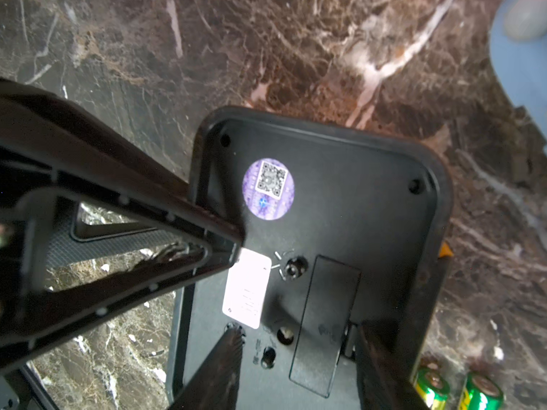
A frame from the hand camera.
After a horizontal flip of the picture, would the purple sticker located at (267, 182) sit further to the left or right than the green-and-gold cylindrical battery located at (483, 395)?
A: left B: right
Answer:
B
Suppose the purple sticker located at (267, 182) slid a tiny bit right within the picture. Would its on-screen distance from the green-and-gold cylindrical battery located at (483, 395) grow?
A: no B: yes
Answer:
A
